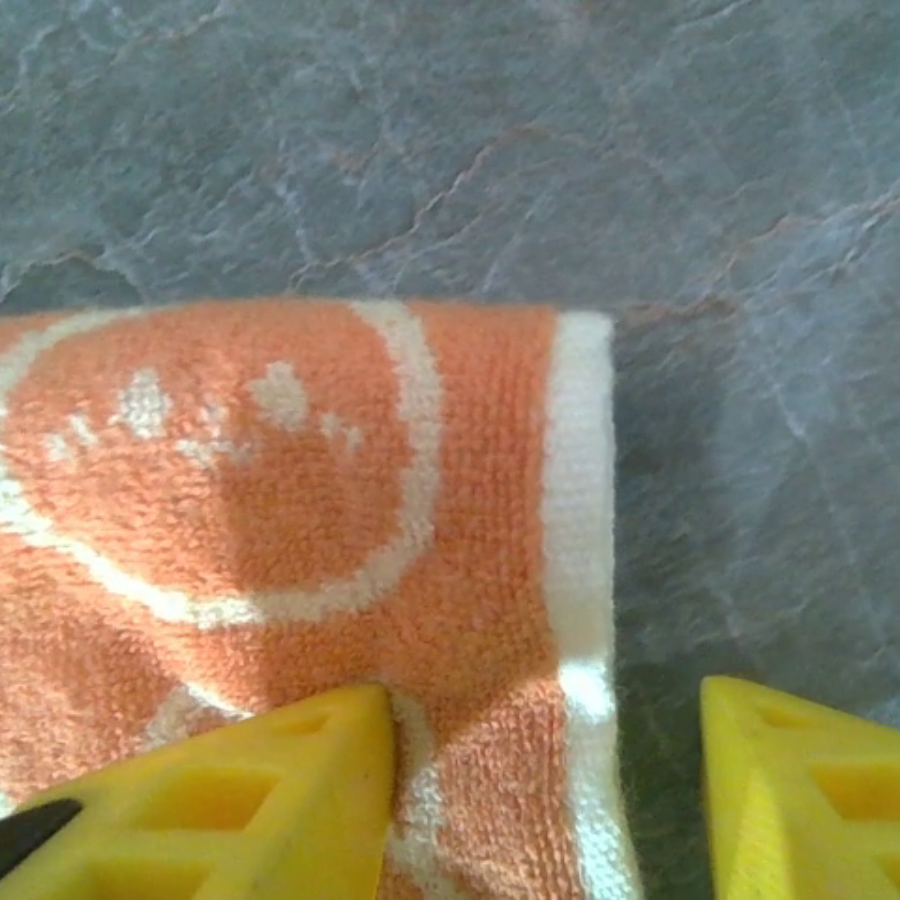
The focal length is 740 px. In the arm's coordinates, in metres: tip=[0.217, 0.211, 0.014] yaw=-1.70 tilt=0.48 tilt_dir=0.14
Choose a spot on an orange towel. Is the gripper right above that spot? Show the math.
Orange towel: pixel (210, 514)
Spot straight below the gripper: (539, 719)
Offset right in the image: about -0.038 m
Offset up in the image: about 0.026 m
Image right, in the arm's axes = (cos(yaw), sin(yaw)) = (cos(-1.70), sin(-1.70)) = (-0.129, -0.992)
Image up, in the arm's axes = (-sin(yaw), cos(yaw)) = (0.992, -0.129)
Move = offset right * image right + offset up * image up = -0.038 * (-0.129, -0.992) + 0.026 * (0.992, -0.129) = (0.031, 0.034) m
New position = tip + move = (0.217, 0.211) + (0.031, 0.034) = (0.248, 0.245) m
Distance to move = sqrt(0.031^2 + 0.034^2) = 0.046 m
Lined up (within 0.02 m)? 0.046 >= 0.02, so no
